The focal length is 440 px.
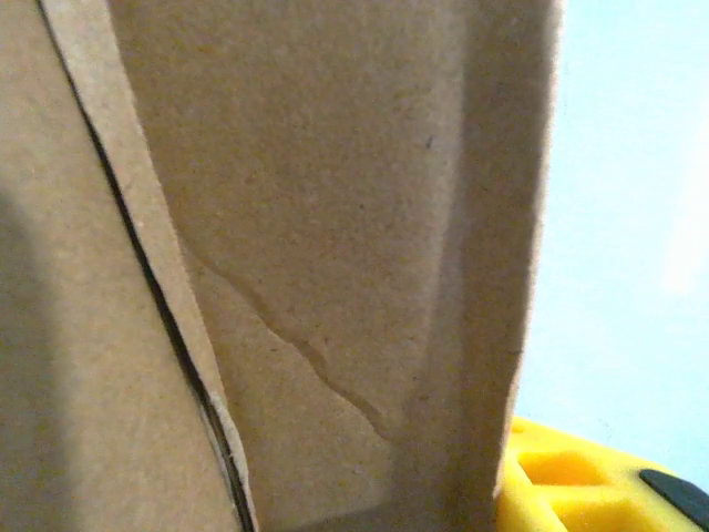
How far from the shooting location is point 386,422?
6.6 cm

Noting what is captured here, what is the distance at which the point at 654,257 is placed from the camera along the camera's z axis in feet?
0.631

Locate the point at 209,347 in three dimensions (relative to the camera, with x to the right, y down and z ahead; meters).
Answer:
(-0.021, 0.012, 0.062)

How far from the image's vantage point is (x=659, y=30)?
0.527ft

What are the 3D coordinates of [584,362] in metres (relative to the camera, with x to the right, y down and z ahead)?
(0.117, 0.050, 0.222)

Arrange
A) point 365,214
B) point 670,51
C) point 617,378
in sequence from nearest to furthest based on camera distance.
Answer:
point 365,214 → point 670,51 → point 617,378

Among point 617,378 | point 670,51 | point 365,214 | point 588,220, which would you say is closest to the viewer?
point 365,214

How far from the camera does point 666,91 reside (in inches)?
6.59

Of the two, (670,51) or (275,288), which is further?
(670,51)

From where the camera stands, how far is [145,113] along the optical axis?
54 millimetres

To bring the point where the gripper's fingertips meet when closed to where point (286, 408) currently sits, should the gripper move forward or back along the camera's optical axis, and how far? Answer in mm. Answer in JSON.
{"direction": "back", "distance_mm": 28}

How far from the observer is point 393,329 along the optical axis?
0.062 metres

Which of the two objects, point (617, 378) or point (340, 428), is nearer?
point (340, 428)

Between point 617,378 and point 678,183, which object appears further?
point 617,378

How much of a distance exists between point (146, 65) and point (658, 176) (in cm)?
19.8

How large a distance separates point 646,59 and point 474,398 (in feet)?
0.561

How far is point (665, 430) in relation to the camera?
0.737ft

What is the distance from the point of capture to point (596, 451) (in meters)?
0.069

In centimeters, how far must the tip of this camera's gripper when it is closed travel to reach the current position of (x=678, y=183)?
17.2

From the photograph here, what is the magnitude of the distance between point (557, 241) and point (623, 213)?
0.094 ft

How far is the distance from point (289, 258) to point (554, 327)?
7.68 inches

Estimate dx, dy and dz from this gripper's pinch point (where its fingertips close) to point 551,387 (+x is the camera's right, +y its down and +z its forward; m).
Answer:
(0.104, 0.031, 0.139)

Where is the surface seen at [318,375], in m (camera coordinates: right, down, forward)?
(-0.005, 0.016, 0.064)

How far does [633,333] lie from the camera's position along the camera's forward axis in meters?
0.209

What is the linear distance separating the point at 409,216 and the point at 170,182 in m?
0.032

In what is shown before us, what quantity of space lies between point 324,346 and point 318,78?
3.6 cm

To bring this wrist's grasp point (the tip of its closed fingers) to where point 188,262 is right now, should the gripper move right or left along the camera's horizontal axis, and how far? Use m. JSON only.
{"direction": "left", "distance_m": 0.024}
